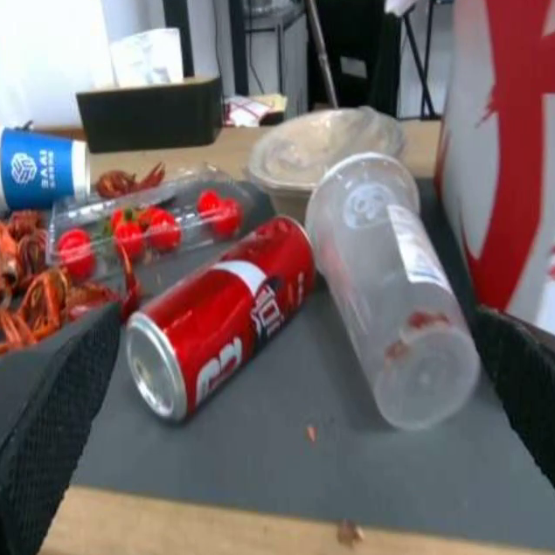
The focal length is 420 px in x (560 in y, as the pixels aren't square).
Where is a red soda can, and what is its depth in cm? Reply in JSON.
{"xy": [195, 335], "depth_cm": 21.9}
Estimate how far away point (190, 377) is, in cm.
21.3
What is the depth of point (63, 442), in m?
0.087
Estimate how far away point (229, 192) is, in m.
0.393
